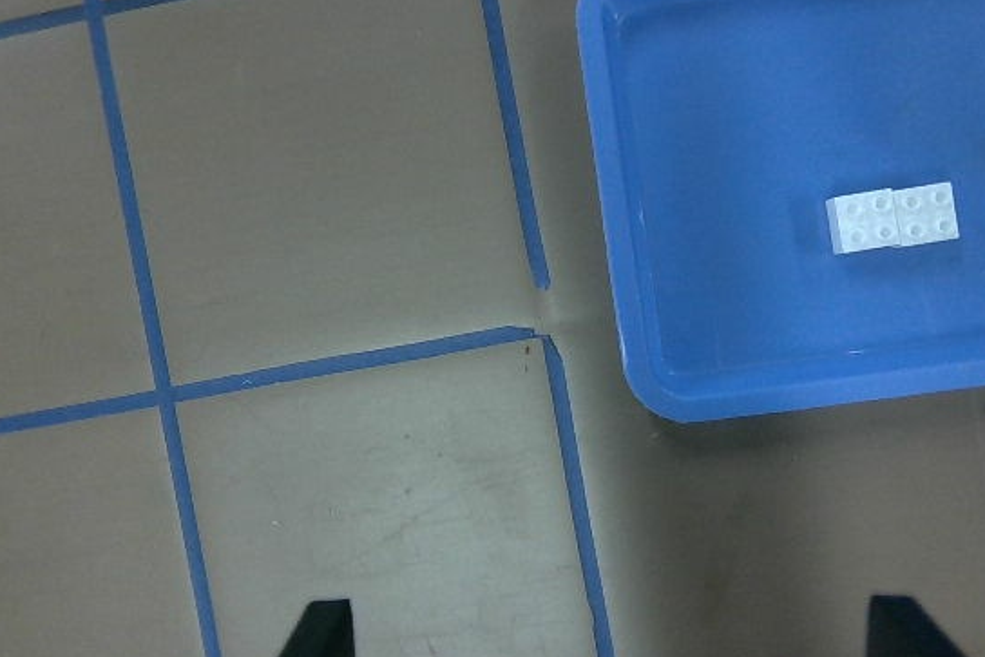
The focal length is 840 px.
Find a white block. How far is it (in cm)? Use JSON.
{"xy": [926, 210], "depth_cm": 47.0}
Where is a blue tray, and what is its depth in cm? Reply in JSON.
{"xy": [781, 67], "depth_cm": 49.2}
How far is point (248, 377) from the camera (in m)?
0.516
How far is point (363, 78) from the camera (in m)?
0.508
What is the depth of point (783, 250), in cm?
49.5
